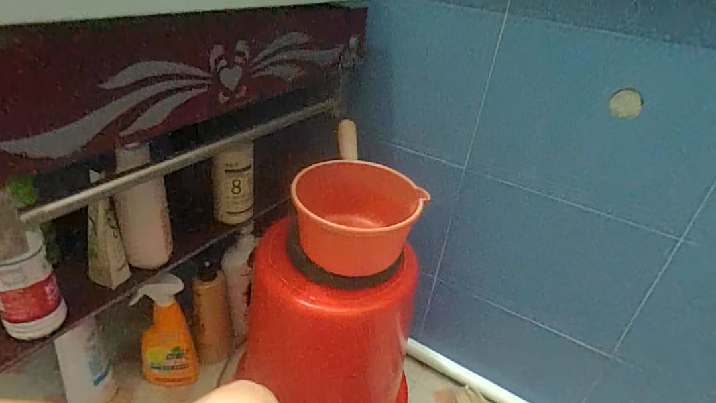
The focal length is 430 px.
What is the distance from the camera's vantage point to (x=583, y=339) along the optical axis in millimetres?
804

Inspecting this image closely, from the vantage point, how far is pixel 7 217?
1.121 ft

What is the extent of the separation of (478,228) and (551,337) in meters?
0.248

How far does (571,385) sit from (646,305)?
22.5 centimetres

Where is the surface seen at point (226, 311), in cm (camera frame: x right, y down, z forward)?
(-27.4, 22.9, 90.2)

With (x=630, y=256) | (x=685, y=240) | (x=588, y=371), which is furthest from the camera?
(x=588, y=371)

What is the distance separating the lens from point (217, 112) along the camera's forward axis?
550mm

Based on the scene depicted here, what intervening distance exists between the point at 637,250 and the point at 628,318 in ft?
0.401

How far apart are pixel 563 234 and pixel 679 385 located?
32.3 centimetres

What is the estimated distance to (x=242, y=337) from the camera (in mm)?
983

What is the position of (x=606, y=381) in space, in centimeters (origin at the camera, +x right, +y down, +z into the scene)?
(46.6, 33.7, 81.0)

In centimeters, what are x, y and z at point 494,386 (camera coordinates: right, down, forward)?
(28.8, 39.2, 91.5)

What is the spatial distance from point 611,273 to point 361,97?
539 millimetres

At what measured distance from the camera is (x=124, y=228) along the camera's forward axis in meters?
0.627

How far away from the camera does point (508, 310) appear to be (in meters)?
0.867

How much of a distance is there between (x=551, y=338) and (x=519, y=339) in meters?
0.060

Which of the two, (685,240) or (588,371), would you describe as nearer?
(685,240)

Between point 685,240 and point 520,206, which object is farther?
point 520,206

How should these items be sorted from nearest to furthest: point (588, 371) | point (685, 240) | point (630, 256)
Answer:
point (685, 240) → point (630, 256) → point (588, 371)

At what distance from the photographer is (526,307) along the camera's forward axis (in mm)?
852

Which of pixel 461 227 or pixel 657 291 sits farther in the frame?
pixel 461 227

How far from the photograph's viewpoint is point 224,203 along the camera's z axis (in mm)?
768

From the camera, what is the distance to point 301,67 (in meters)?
0.609
